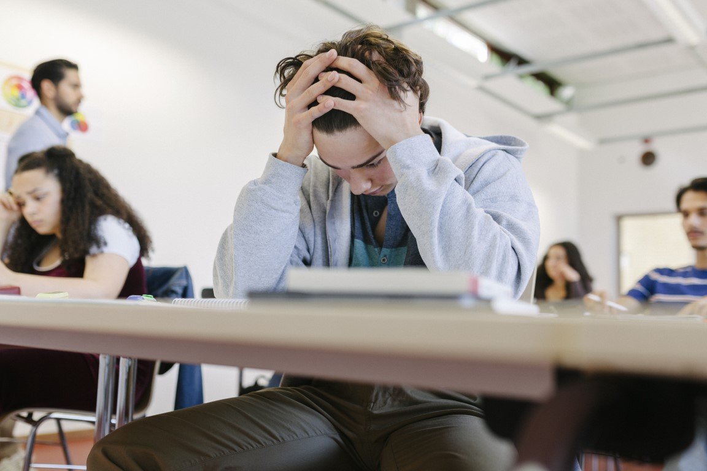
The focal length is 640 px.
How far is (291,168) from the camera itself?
105 cm

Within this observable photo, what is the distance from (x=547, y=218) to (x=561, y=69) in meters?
1.72

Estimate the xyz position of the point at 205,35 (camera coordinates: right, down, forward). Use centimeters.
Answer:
(-96, -130, 419)

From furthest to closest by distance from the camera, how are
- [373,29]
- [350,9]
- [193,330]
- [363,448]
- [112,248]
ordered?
[350,9] → [112,248] → [373,29] → [363,448] → [193,330]

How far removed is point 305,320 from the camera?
1.09 ft

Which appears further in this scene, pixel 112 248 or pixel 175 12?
pixel 175 12

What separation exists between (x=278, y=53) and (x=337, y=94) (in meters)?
3.87

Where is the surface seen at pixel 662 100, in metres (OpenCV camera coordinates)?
(3.68, -1.60, 7.66)

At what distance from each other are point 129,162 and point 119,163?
0.21 ft

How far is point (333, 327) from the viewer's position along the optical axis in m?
0.33

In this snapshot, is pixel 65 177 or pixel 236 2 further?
pixel 236 2

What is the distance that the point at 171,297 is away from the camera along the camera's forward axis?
5.53 feet

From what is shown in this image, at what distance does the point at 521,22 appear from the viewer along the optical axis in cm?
594

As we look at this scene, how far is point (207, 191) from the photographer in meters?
4.20

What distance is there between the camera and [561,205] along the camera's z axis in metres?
7.88

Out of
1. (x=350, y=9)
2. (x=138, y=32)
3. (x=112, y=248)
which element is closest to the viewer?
(x=112, y=248)

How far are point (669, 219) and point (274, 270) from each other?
7.61 metres

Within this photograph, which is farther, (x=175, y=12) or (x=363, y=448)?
(x=175, y=12)

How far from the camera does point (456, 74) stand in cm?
524

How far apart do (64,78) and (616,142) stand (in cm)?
671

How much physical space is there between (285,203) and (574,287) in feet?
11.2

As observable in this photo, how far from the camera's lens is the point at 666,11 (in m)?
4.16

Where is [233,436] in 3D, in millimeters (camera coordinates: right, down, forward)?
(-148, 249, 796)
